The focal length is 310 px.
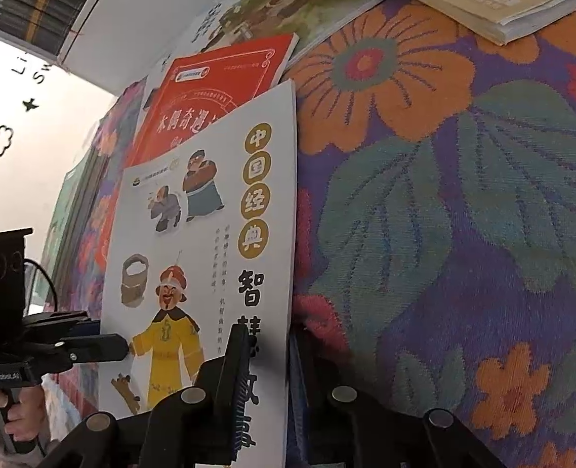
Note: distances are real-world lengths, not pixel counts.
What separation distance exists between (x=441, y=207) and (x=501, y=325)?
0.044m

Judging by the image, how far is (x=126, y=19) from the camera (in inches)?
16.32

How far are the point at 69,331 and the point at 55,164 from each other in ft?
5.428

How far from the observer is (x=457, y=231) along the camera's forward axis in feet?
0.305

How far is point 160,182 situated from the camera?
21.5 cm

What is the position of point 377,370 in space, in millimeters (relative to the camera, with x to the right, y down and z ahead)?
(31, 45, 94)

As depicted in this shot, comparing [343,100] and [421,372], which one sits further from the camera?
[343,100]

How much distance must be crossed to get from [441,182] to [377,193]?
0.025 meters

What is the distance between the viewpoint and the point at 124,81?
594 mm

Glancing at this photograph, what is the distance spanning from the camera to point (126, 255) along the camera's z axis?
0.214 meters

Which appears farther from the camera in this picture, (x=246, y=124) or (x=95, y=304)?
(x=95, y=304)

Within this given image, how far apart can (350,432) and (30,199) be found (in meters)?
1.851

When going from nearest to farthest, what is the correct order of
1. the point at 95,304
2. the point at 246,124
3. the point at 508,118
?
the point at 508,118 → the point at 246,124 → the point at 95,304

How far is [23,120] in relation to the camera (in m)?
1.179

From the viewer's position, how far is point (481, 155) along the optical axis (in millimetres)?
94

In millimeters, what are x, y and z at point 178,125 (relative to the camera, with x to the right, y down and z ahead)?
(-88, -90, 234)

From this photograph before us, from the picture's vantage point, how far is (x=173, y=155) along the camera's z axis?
21.7 cm

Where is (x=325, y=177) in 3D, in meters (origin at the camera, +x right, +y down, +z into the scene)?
(0.017, -0.025, 0.134)

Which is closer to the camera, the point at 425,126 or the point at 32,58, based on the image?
the point at 425,126

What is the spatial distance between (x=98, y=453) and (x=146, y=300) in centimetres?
14.4

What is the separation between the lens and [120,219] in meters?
0.236

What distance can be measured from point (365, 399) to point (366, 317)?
0.114ft

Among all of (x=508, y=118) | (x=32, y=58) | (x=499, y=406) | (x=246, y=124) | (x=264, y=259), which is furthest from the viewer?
(x=32, y=58)
